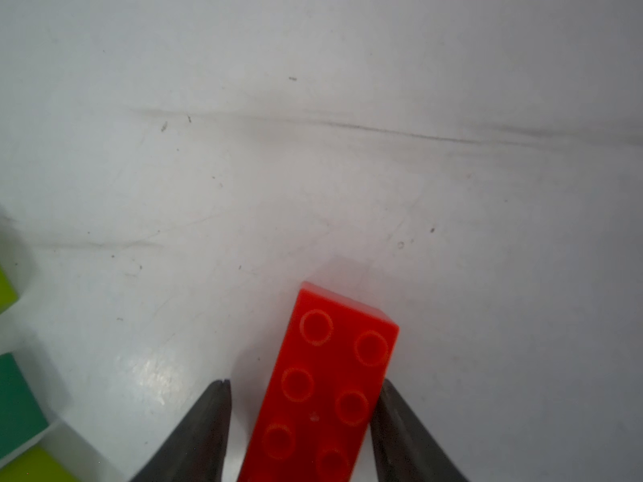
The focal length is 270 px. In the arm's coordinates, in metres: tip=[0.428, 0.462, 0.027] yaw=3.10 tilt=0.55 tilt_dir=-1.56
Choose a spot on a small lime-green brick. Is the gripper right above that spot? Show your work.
Small lime-green brick: at (33, 467)
Spot straight below the gripper: (299, 395)
Offset right in the image: about -0.097 m
Offset up in the image: about -0.028 m
Image right, in the arm's axes = (cos(yaw), sin(yaw)) = (cos(3.10), sin(3.10)) = (-0.999, 0.042)
Image up, in the arm's axes = (-sin(yaw), cos(yaw)) = (-0.042, -0.999)
Move = offset right * image right + offset up * image up = -0.097 * (-0.999, 0.042) + (-0.028) * (-0.042, -0.999) = (0.098, 0.024) m
Target = tip + move = (0.428, 0.462) + (0.098, 0.024) = (0.526, 0.486) m
Length of the move = sqrt(0.098^2 + 0.024^2) = 0.101 m
Lined up (within 0.02 m)? 0.101 >= 0.02, so no
